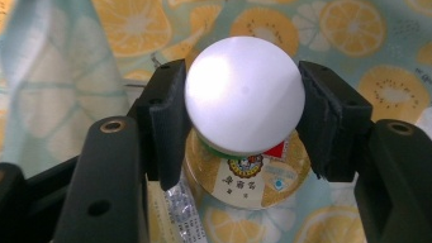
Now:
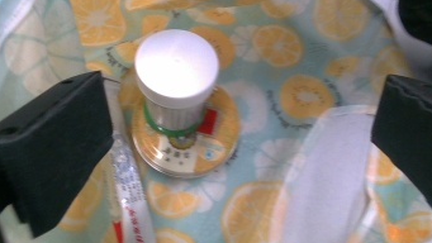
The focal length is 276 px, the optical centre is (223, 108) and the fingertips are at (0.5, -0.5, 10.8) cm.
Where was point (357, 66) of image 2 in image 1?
out of view
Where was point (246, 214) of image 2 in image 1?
out of view
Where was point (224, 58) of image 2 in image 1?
[286, 48]
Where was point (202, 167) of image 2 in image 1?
[270, 200]
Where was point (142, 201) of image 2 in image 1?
[202, 240]
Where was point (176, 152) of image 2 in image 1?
[239, 181]
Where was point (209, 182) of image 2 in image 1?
[276, 209]
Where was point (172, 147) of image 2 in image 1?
[234, 175]
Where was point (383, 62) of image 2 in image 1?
out of view
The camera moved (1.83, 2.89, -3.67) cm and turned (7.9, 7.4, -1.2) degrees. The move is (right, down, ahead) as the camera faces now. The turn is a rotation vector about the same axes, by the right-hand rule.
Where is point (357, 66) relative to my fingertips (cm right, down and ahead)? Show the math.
Same point in image 1: out of view, so can't triangulate
Depth ≈ 24.2 cm
Right of the camera ≈ 11.9 cm
Down from the camera ≈ -3.8 cm
Offset = (right, down, depth) − fingertips = (11.9, -3.8, 24.2) − (0.5, -0.5, 10.8) = (11.4, -3.3, 13.4) cm
Between the fingers? no
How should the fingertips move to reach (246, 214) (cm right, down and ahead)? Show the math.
Same point in image 1: out of view, so can't triangulate
Depth ≈ 18.3 cm
Right of the camera = (x − centre x) × depth / focal length = (246 − 223) × 18.3 / 276 = 1.5 cm
Down from the camera = (y − centre y) × depth / focal length = (214 − 108) × 18.3 / 276 = 7.0 cm
Offset = (right, down, depth) − fingertips = (1.5, 7.0, 18.3) − (0.5, -0.5, 10.8) = (1.0, 7.5, 7.5) cm
Between the fingers? no
